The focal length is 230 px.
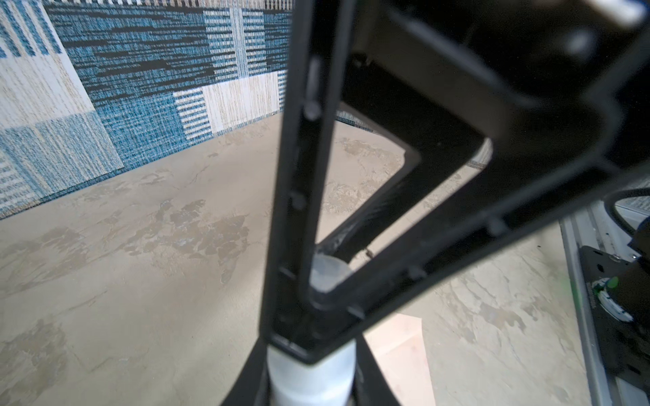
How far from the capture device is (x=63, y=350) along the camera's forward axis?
0.224 m

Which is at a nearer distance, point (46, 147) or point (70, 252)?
point (70, 252)

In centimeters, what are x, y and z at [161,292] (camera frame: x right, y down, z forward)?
(-18.0, 10.8, 27.3)

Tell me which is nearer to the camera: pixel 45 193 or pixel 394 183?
pixel 394 183

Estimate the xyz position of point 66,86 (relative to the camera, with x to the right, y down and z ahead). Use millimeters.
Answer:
(-407, -170, 377)

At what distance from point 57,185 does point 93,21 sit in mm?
272

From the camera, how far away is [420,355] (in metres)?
0.237

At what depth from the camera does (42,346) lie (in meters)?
0.225

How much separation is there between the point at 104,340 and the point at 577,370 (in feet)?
1.598

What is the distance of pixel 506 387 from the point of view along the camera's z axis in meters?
0.222

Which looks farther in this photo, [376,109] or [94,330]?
[94,330]

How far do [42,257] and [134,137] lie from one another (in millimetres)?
261

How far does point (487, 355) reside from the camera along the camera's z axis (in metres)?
0.242

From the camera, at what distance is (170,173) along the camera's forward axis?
0.454 metres

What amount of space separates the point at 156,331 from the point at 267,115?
0.628 m

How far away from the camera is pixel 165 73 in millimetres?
481

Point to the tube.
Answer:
[309, 372]

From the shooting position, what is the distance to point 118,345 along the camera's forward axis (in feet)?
0.753

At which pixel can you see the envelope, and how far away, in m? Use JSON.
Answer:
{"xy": [400, 351], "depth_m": 0.239}
